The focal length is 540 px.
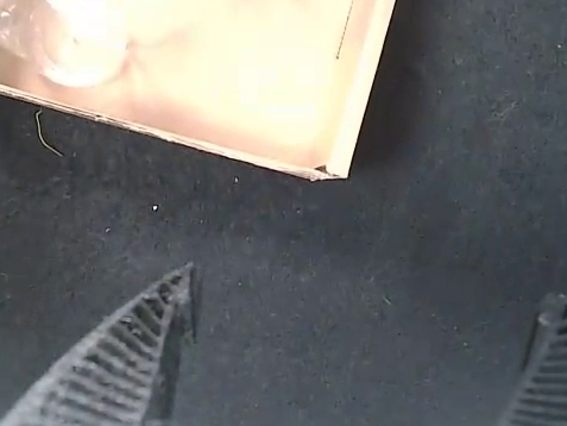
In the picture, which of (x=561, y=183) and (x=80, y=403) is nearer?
(x=80, y=403)

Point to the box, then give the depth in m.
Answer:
[353,113], 0.178 m

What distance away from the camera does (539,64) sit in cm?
23.6

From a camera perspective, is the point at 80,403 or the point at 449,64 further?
the point at 449,64

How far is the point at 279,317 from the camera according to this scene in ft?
0.762

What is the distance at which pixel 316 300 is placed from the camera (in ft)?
0.765

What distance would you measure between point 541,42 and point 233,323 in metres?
0.177

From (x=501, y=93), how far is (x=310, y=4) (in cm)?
8.9

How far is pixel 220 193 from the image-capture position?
229 millimetres

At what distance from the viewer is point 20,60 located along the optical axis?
0.222 metres

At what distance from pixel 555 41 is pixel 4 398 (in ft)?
0.918

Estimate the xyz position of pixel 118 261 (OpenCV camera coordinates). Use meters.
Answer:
(-0.071, 0.021, 0.227)

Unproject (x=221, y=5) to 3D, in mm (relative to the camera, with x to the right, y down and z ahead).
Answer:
(-26, -87, 225)

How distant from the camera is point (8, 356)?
0.226m

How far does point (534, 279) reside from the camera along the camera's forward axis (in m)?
0.239

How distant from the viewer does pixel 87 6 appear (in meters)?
0.220

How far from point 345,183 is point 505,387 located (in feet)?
0.366

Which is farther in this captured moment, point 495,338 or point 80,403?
point 495,338
